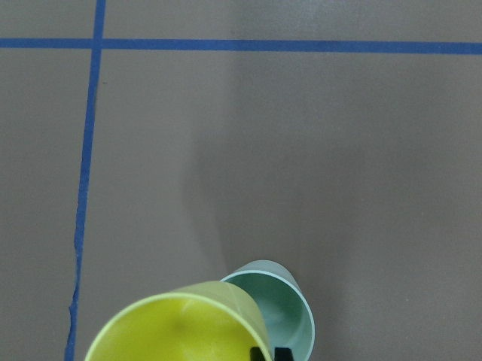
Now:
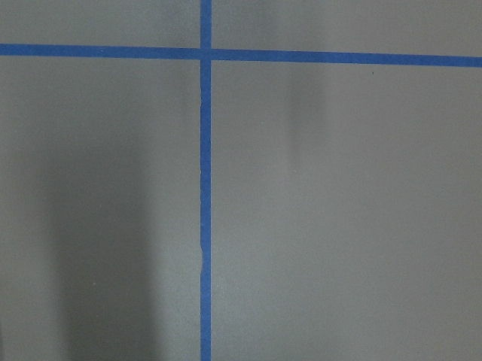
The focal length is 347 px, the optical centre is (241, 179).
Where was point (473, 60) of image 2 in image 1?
out of view
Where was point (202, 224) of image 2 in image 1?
out of view
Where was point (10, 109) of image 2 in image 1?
[336, 105]
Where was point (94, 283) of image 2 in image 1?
[406, 300]
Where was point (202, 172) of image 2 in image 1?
out of view
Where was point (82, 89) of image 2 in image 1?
[414, 87]
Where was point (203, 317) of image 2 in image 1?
out of view
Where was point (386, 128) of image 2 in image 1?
out of view
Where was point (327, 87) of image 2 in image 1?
out of view
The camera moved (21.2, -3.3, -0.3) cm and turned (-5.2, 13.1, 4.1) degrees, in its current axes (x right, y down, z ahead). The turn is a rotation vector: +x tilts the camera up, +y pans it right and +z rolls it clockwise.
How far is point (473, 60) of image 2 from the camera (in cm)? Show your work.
In image 1: out of view, so can't triangulate
Estimated depth ≈ 34.2 cm
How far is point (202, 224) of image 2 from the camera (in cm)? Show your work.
In image 1: out of view, so can't triangulate
Estimated depth ≈ 33.2 cm
